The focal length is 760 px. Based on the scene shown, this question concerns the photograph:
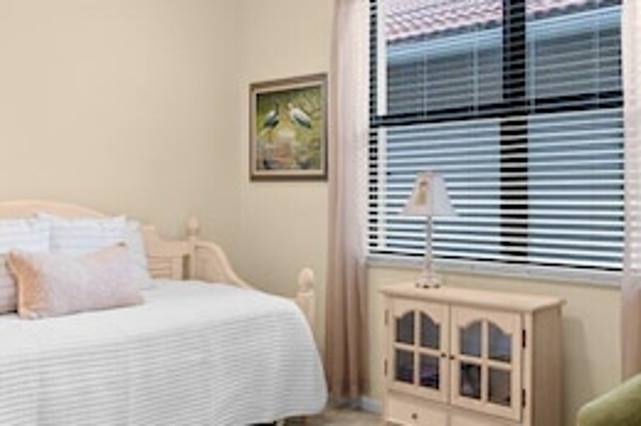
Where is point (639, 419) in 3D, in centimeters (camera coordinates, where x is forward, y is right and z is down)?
(240, 101, 66)

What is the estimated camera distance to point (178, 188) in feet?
14.8

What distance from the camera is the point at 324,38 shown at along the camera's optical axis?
428 cm

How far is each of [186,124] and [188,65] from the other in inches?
14.0

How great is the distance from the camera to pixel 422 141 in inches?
154

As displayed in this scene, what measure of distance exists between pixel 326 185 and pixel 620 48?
1748 mm

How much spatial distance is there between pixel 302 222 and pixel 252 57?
111 centimetres

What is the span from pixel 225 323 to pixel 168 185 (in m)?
1.34

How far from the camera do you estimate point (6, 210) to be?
12.0 feet

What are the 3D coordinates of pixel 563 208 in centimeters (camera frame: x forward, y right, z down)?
(334, 107, -2)

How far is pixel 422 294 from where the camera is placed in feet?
11.1

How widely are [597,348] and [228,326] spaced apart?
5.22 feet

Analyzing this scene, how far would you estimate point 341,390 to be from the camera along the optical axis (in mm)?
4153

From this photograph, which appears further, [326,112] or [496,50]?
[326,112]

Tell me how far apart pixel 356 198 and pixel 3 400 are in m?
2.06

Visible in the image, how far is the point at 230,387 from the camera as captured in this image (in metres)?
3.41

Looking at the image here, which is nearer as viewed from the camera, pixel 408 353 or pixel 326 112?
pixel 408 353

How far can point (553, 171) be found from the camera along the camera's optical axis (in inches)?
133

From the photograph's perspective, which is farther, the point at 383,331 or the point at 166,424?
the point at 383,331

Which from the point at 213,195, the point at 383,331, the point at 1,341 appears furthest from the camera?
the point at 213,195

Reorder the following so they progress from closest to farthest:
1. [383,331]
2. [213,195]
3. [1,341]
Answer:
1. [1,341]
2. [383,331]
3. [213,195]

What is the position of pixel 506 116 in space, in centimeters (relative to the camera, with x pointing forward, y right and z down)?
(354, 87, -45)

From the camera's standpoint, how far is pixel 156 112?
4409 millimetres
